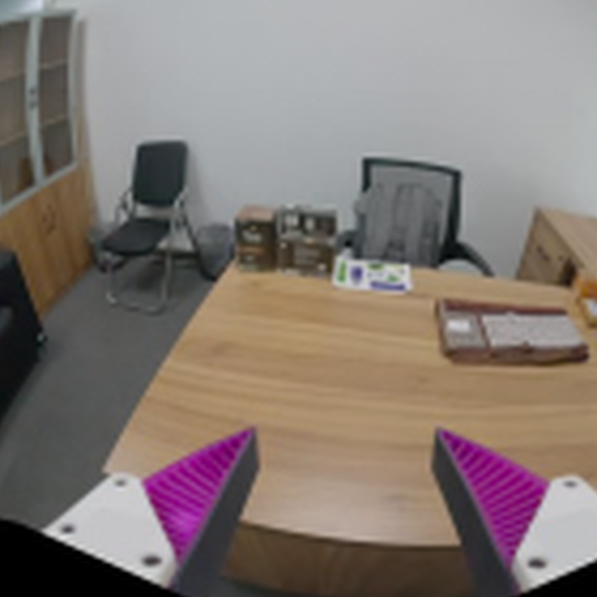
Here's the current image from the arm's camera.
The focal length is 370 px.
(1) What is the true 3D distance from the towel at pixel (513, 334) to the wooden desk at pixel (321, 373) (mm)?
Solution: About 428 millimeters apart.
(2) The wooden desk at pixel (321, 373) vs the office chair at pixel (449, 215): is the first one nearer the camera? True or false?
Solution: true
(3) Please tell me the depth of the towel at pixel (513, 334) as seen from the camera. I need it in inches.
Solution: Maybe 28.0 inches.
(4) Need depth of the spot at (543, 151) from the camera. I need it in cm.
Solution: Its depth is about 160.0 centimeters.
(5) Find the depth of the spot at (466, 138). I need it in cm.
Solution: 167.6 centimeters or so.
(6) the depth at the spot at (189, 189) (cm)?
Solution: Estimated at 213.4 centimeters.
